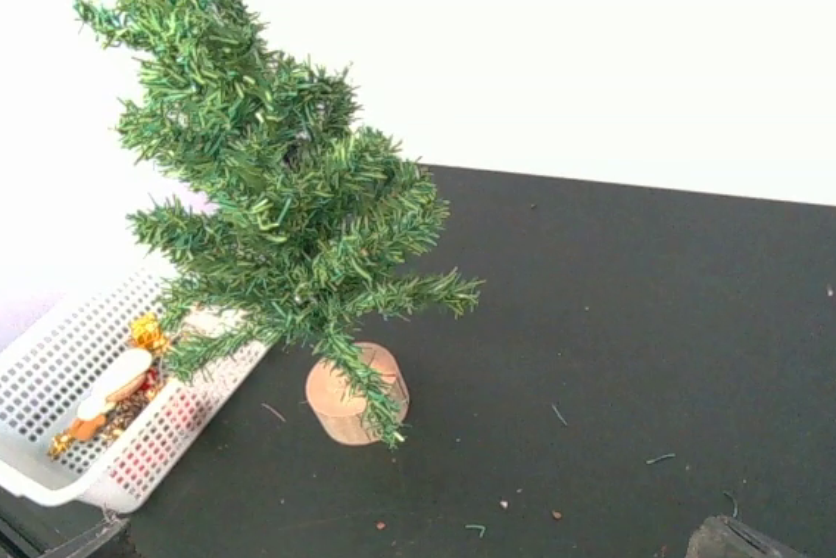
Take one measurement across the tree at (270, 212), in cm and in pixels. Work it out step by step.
Physical span ≈ 20.7 cm
Edge pixels: (148, 245), (426, 171)
Span in the image = √((426 − 148)² + (245 − 171)²) = 288 px
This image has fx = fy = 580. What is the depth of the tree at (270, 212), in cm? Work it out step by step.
Distance from the camera = focal length × physical span / span in the image = 580 × 20.7 / 288 = 41.7 cm
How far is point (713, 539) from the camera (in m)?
0.09
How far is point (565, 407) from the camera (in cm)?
54.4
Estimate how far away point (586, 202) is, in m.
0.74
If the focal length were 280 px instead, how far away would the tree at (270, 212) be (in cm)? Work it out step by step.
Distance from the camera = focal length × physical span / span in the image = 280 × 20.7 / 288 = 20.1 cm
